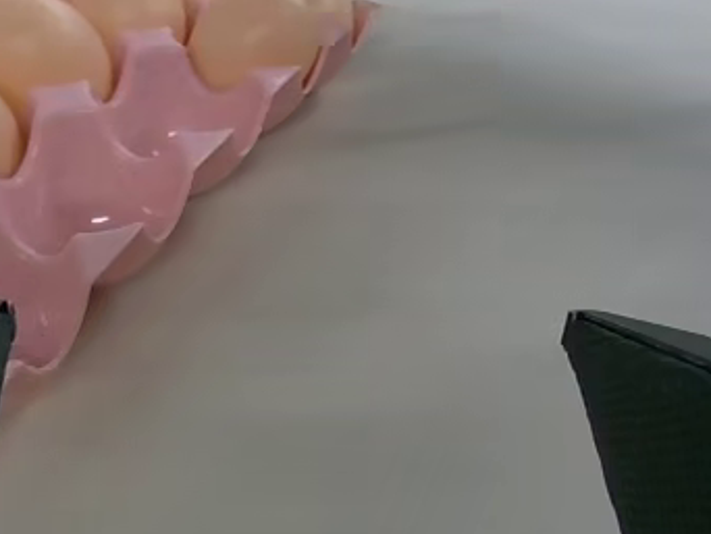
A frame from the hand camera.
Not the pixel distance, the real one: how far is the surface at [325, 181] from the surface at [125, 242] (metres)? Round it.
0.10 metres
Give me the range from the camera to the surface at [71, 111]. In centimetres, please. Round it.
20 centimetres
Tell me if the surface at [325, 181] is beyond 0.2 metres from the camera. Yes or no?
Yes
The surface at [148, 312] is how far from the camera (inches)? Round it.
8 inches
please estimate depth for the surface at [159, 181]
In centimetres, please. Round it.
21 centimetres
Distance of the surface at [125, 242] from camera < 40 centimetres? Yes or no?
Yes
